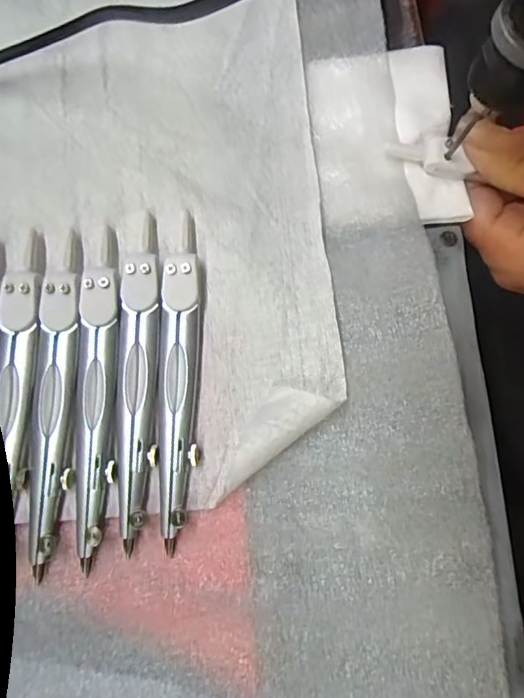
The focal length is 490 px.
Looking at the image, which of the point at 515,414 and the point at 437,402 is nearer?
the point at 437,402

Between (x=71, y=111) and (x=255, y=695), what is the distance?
0.243 m

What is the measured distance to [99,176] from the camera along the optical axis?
0.209m

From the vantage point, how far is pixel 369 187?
0.210m

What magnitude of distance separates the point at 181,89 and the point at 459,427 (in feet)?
0.607

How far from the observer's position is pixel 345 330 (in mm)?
186

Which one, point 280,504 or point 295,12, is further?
point 295,12

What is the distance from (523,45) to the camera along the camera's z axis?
0.480 ft

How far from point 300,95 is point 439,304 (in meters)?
0.119

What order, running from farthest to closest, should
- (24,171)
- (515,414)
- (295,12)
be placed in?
(515,414) → (295,12) → (24,171)

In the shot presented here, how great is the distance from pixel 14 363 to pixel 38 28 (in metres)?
0.161

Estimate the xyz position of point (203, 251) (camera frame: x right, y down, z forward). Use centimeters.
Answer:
(-2.4, -4.1, 20.4)

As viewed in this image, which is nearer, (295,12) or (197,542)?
(197,542)

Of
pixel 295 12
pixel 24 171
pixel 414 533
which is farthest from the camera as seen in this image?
pixel 295 12

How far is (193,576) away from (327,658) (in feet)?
0.177

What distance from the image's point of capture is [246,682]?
6.61 inches

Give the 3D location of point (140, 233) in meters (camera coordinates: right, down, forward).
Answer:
(-0.049, -0.047, 0.201)

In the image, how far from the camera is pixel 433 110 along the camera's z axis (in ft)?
0.727

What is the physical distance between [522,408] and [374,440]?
0.612ft

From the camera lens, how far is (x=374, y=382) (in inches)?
6.98

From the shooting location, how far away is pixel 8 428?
0.604ft

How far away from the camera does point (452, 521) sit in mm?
163

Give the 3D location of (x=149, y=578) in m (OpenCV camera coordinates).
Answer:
(-0.041, 0.084, 0.180)
